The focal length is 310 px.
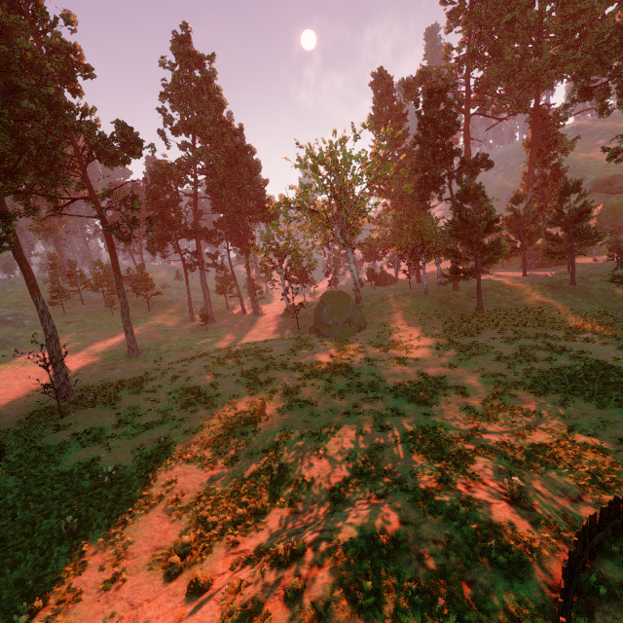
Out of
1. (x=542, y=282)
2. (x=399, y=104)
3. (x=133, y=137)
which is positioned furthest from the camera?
(x=399, y=104)

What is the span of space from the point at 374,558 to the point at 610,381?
751 inches

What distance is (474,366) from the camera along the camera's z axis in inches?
920

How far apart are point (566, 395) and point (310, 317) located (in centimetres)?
3146

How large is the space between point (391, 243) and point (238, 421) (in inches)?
1675

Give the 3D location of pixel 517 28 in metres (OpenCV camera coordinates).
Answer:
(26.33, -36.17, 39.84)

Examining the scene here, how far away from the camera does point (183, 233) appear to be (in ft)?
158

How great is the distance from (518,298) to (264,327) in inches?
1294

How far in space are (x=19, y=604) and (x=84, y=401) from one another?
18.5 meters

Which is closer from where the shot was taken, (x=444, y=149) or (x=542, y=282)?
(x=444, y=149)

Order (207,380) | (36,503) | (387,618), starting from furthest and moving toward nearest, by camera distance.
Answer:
(207,380), (36,503), (387,618)

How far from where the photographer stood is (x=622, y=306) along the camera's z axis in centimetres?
2955

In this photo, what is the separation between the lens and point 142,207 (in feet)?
227

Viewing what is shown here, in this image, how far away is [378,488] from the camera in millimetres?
12023

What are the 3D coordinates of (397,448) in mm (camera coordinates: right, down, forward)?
(4120, 6541, 14898)

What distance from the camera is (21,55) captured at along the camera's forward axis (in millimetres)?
23875

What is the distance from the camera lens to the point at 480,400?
1834 centimetres

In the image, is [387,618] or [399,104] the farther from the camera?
[399,104]

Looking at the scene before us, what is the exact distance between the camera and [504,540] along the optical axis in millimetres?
8719

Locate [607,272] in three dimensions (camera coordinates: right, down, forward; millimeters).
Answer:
(34673, -4612, 36438)

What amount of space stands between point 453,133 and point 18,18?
42785 mm

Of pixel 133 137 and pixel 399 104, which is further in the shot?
pixel 399 104

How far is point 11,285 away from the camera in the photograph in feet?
214
